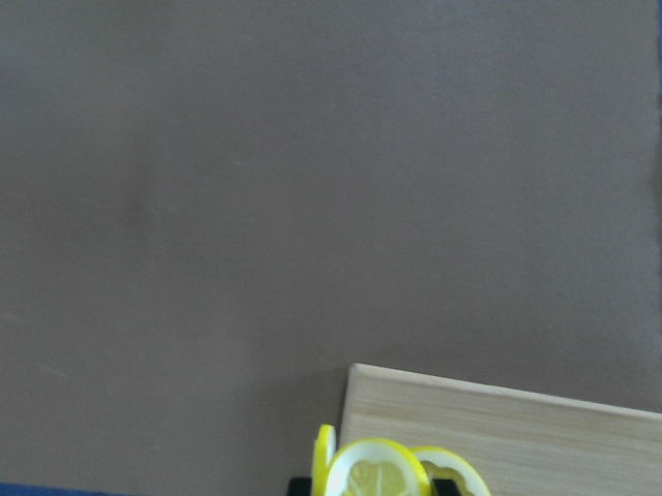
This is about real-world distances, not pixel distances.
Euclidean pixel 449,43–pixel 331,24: 66mm
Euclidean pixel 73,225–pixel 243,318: 103mm
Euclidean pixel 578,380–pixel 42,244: 285mm
